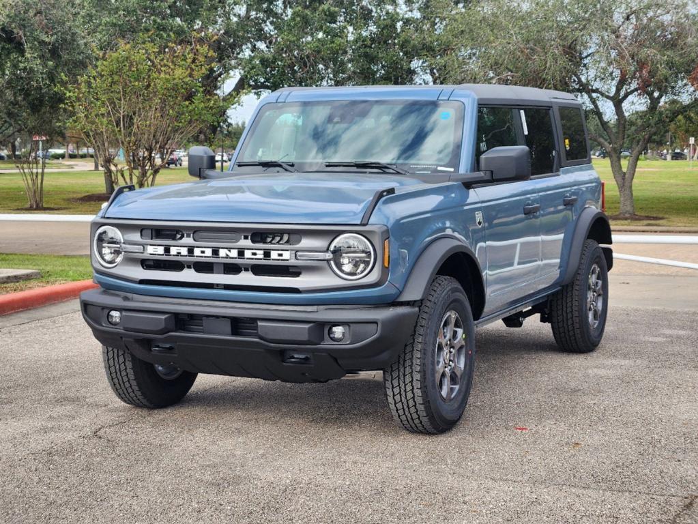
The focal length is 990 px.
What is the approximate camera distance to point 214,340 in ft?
16.6

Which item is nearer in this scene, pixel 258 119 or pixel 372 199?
pixel 372 199

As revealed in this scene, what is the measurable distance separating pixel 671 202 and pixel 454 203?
31196 millimetres

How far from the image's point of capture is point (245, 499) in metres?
4.45

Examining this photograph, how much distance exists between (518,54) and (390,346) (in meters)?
21.1

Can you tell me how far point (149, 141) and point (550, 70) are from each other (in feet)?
33.5

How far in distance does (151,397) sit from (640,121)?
24104mm

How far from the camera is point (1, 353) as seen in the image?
7910mm

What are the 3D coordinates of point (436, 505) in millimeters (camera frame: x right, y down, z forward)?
(384, 1070, 4355)

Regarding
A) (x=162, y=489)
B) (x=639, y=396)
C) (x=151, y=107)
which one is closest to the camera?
(x=162, y=489)

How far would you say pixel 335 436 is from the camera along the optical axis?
18.1 ft

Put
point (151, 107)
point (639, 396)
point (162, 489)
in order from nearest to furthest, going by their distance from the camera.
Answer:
point (162, 489) → point (639, 396) → point (151, 107)

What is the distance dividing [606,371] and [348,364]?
9.73ft

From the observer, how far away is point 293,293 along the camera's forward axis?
4.99m

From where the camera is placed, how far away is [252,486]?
4.62 m

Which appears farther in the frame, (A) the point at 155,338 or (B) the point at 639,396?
(B) the point at 639,396

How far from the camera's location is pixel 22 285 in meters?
11.0

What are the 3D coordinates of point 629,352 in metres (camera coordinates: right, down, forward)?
(2.27, 0.73, 8.02)

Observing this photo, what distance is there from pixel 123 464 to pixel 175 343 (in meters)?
0.67

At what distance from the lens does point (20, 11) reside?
2595cm

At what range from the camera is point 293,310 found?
496 centimetres

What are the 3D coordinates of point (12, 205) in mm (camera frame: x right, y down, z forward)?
(-11371, -1926, 33469)

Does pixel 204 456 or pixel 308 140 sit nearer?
pixel 204 456
